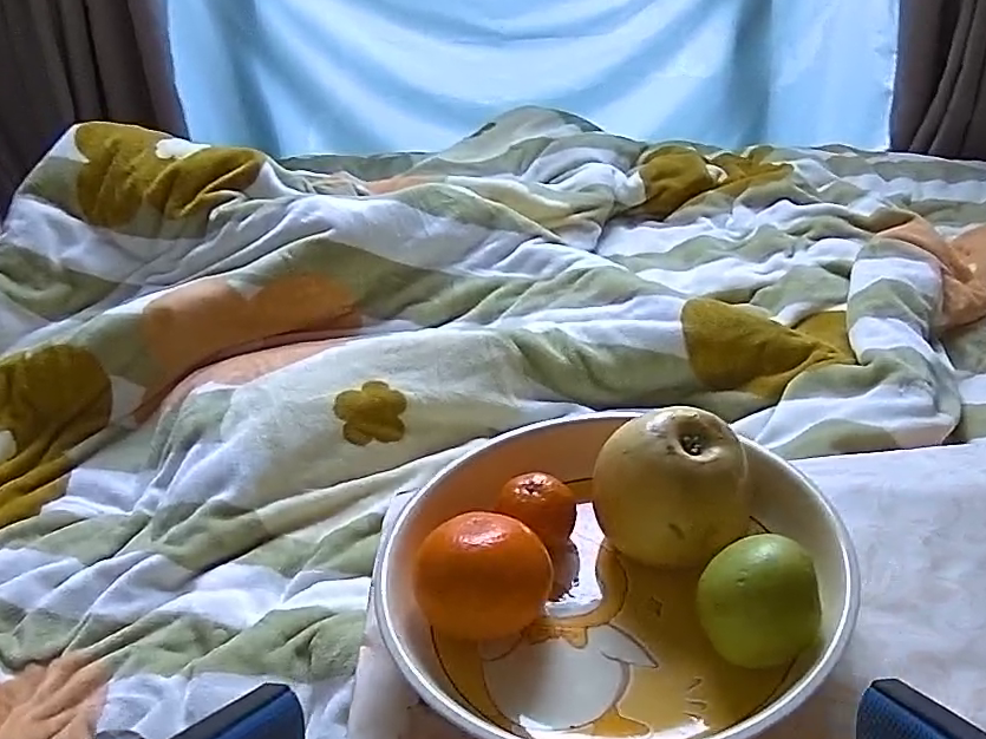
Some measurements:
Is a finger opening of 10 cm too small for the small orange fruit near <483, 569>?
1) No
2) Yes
1) No
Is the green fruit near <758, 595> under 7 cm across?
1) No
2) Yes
2) Yes
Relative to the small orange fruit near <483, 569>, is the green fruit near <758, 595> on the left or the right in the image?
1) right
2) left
1) right
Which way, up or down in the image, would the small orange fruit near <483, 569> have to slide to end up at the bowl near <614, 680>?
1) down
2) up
1) down
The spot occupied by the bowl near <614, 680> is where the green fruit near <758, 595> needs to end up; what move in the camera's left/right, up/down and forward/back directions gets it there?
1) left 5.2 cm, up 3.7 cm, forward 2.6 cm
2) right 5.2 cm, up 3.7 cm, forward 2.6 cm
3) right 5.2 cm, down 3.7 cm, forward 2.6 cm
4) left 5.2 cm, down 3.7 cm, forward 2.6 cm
4) left 5.2 cm, down 3.7 cm, forward 2.6 cm
